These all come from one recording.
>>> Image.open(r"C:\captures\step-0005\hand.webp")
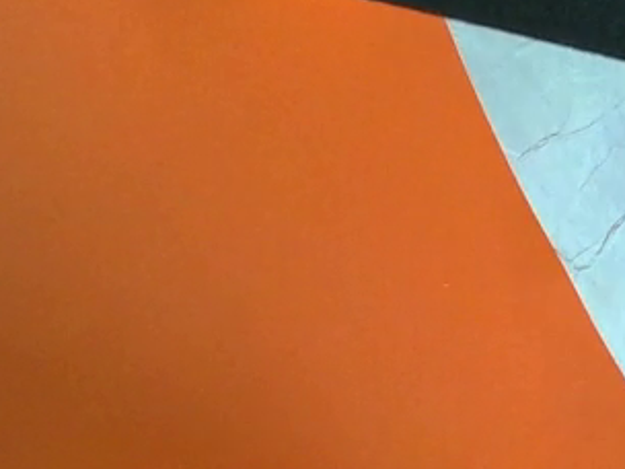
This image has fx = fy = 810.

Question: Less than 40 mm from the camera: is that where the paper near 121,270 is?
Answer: No.

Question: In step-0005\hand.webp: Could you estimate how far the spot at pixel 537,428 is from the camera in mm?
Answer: Looks like 140 mm.

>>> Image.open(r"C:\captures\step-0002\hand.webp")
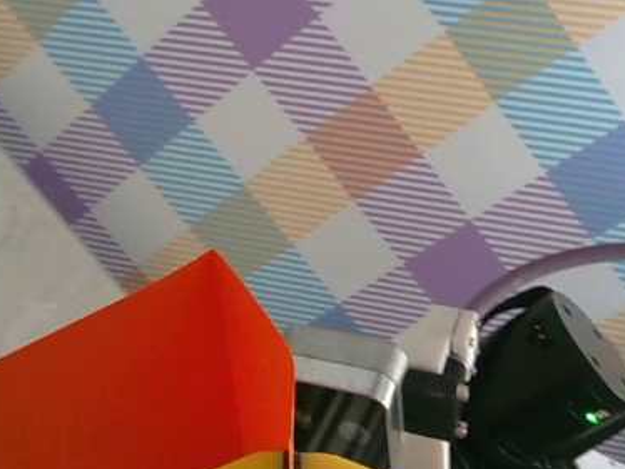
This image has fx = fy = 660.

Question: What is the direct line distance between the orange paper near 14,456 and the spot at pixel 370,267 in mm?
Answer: Around 608 mm.

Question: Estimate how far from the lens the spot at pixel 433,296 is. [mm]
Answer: That's 740 mm.

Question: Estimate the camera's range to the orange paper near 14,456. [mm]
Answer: Approximately 147 mm.

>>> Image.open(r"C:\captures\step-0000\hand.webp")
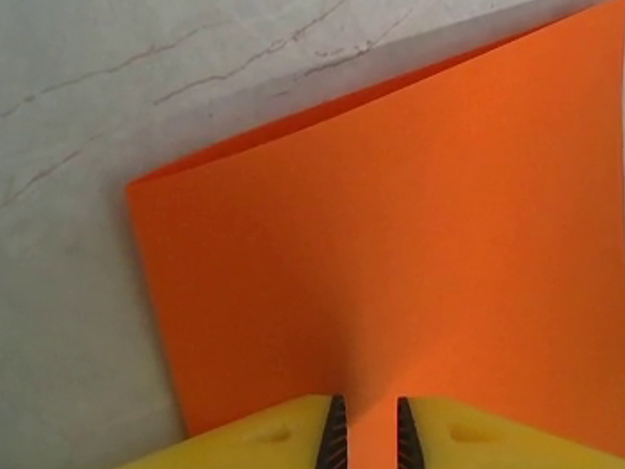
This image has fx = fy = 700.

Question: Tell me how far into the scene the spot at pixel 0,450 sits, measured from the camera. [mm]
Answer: About 71 mm.

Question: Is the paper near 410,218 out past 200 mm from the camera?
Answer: No.

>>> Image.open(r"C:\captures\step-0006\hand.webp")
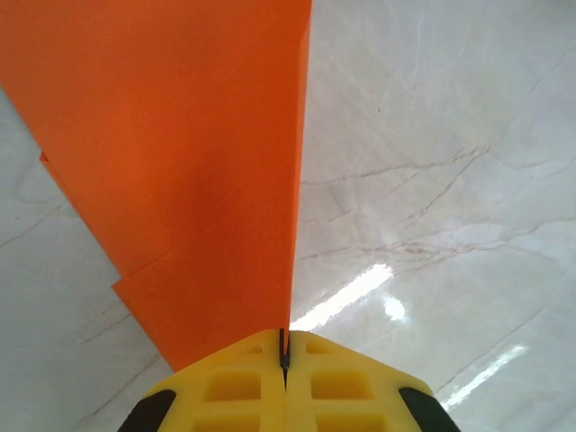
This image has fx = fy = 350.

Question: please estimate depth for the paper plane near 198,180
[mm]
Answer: Maybe 101 mm.

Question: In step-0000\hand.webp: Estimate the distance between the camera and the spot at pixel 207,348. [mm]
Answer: Somewhere near 82 mm.

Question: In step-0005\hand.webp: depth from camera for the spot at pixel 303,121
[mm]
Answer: Approximately 106 mm.

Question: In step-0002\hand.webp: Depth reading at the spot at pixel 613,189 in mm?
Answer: Looks like 672 mm.

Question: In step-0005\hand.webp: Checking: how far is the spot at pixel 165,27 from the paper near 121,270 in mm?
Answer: Somewhere around 27 mm.

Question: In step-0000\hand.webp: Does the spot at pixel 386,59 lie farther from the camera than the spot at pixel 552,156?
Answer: No.

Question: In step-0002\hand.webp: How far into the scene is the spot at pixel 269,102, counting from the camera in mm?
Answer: I'd say 700 mm.

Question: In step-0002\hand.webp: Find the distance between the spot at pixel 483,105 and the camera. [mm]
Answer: 667 mm from the camera.

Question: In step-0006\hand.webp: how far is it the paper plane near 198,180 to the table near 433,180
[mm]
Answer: It comes to 81 mm.

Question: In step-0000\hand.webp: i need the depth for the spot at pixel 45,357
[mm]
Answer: About 72 mm.

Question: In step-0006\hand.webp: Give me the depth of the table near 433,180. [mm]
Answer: Somewhere near 125 mm.

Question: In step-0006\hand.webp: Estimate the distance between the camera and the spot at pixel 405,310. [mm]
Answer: That's 123 mm.

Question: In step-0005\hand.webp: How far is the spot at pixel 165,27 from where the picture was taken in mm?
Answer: Around 93 mm.

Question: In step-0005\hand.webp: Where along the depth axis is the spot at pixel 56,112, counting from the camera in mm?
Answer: 87 mm, roughly.

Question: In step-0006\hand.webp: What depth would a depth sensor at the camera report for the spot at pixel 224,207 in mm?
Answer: The camera is 104 mm from the spot at pixel 224,207.

